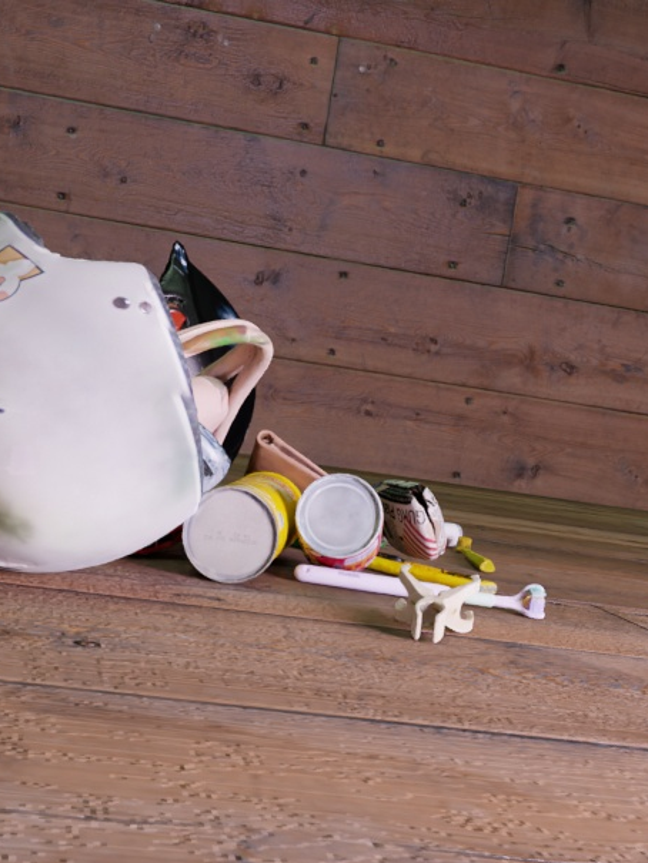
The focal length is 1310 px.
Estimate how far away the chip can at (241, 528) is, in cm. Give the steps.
Opposite edges: (182, 527), (293, 527)
Actual size across the line of sight ≈ 8.6 cm
Apparent size = 293 − 182 = 111 px
Depth = focal length × actual size / apparent size = 1310 × 8.6 / 111 = 101.5 cm
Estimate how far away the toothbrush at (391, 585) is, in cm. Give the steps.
Opposite edges: (296, 579), (546, 601)
Actual size across the line of sight ≈ 18.8 cm
Apparent size = √((546 − 296)² + (601 − 579)²) = 251 px
Depth = focal length × actual size / apparent size = 1310 × 18.8 / 251 = 98.1 cm
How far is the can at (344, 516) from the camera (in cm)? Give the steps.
Opposite edges: (340, 473), (340, 569)
Actual size across the line of sight ≈ 7.5 cm
Apparent size = 569 − 473 = 96 px
Depth = focal length × actual size / apparent size = 1310 × 7.5 / 96 = 102.3 cm
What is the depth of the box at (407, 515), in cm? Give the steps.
Opposite edges: (412, 481), (412, 559)
Actual size across the line of sight ≈ 6.8 cm
Apparent size = 559 − 481 = 78 px
Depth = focal length × actual size / apparent size = 1310 × 6.8 / 78 = 114.2 cm
